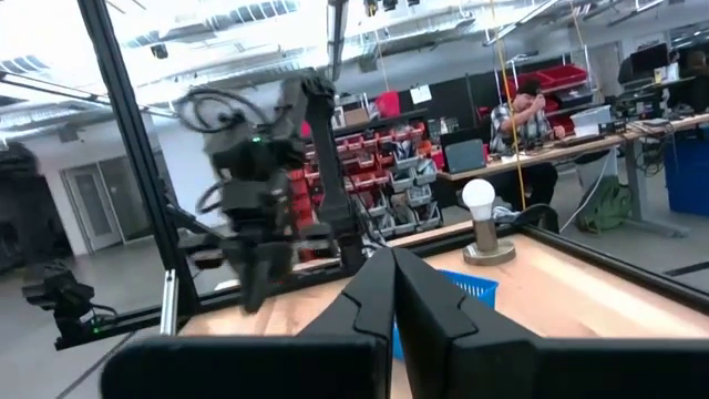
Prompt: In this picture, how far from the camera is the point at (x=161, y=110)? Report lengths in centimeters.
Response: Approx. 453.7 cm

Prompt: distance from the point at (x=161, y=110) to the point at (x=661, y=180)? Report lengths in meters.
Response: Approx. 5.374 m

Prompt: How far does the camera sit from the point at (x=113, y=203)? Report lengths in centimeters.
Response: Approx. 463.2 cm

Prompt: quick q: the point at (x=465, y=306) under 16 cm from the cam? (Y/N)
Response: Y

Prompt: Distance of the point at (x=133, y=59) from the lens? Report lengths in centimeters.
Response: Approx. 391.8 cm

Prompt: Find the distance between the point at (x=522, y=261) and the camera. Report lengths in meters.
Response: Approx. 0.630 m

